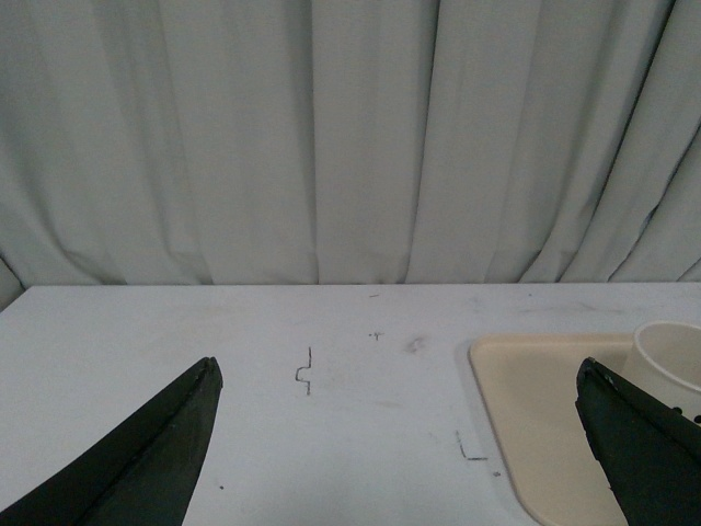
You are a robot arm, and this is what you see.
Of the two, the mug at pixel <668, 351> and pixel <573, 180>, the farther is pixel <573, 180>.
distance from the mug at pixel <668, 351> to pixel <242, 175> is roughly forty-five centimetres
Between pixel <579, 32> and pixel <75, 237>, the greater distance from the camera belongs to pixel <75, 237>.
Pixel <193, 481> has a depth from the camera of nine centimetres.
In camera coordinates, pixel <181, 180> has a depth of forty-nine centimetres.
